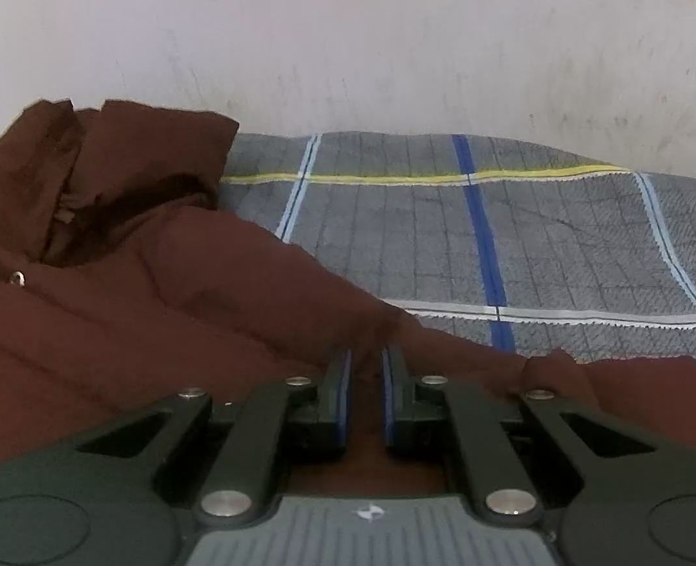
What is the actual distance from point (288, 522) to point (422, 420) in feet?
0.139

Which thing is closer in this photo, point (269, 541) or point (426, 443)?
point (269, 541)

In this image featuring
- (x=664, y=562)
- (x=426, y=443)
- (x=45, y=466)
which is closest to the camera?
(x=664, y=562)

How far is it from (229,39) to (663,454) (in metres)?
0.394

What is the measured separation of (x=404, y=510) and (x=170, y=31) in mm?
412

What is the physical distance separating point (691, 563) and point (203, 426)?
0.080 m

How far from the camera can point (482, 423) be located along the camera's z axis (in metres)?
0.079

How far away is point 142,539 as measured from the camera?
4.9 cm

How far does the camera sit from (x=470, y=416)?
0.268 feet

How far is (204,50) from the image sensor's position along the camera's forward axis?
358 millimetres

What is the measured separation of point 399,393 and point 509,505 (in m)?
0.047

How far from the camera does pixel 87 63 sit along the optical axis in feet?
1.260

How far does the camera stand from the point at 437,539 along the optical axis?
2.04 inches

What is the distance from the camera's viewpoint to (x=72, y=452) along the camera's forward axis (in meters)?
0.065

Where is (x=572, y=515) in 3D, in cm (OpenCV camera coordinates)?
(2.8, 3.0, 5.2)

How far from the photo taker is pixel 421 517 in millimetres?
56

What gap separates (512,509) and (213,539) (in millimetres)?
38

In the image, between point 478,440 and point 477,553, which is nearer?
point 477,553

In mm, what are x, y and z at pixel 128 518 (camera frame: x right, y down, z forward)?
(-29, 31, 53)

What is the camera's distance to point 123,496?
5.7 cm

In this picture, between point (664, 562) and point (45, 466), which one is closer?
point (664, 562)

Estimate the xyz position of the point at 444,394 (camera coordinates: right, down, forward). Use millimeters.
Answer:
(19, 22, 93)

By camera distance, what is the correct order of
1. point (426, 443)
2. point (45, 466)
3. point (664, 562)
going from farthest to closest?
point (426, 443) > point (45, 466) > point (664, 562)
